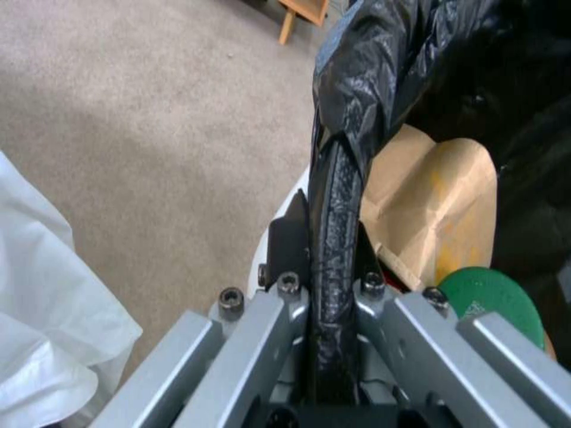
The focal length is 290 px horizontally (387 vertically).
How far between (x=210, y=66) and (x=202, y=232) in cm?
60.0

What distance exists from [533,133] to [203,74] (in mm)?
1058

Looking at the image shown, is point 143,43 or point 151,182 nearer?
point 151,182

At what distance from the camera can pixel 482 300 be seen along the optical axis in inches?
5.47

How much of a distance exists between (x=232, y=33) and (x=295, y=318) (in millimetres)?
1391

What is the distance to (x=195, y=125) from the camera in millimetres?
918

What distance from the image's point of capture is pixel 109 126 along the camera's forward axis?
2.574ft

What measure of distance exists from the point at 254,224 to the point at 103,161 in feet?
1.31

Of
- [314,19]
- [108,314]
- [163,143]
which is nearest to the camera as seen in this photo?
[108,314]

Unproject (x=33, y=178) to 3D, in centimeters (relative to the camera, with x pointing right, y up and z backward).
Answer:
(-54.4, 5.8, -62.0)

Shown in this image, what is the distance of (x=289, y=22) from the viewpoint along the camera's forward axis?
141.0 centimetres

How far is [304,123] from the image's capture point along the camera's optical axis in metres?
1.17

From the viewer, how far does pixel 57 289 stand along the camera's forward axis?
222mm

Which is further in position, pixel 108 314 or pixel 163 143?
pixel 163 143

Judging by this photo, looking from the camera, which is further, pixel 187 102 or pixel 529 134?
pixel 187 102

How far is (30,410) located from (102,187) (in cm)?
60.2

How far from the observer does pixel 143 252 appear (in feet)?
2.12

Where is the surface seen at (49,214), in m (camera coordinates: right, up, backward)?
(-0.193, 0.000, -0.235)

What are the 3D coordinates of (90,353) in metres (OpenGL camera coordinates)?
(-0.181, -0.097, -0.266)

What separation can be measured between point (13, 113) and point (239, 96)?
0.64 m

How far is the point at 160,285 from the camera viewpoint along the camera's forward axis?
24.74 inches

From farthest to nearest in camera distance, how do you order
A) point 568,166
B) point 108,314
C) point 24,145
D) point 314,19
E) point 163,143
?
point 314,19 → point 163,143 → point 24,145 → point 108,314 → point 568,166

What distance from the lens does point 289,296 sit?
0.304 feet
